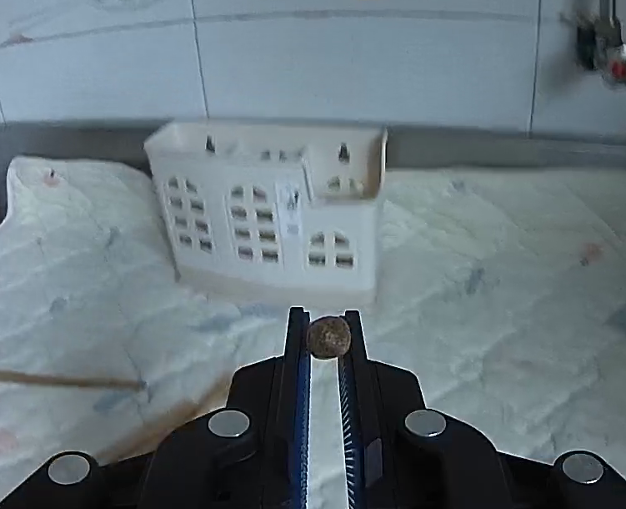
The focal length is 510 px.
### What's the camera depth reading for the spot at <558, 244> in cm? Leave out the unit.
46.4

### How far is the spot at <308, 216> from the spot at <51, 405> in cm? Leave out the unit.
25.8

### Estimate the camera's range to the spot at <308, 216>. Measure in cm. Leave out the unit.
39.1

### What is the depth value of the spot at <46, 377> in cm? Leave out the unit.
38.5

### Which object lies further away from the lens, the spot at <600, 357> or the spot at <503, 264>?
spot at <503, 264>

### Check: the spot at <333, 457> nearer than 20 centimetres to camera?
No.

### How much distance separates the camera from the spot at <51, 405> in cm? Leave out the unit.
36.0

